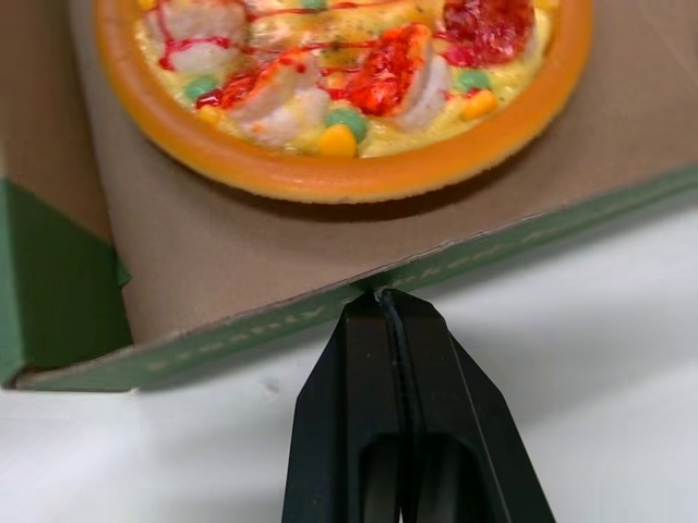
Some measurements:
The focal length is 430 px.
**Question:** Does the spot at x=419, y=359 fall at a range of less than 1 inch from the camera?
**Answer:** No

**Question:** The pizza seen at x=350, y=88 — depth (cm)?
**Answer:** 13.0 centimeters

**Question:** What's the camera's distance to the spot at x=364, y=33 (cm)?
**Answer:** 13.5 centimeters

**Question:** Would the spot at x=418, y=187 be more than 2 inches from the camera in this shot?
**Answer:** Yes

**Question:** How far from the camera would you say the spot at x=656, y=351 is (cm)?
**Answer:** 12.7 centimeters

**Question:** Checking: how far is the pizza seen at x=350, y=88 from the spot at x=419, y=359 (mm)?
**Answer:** 93 millimeters

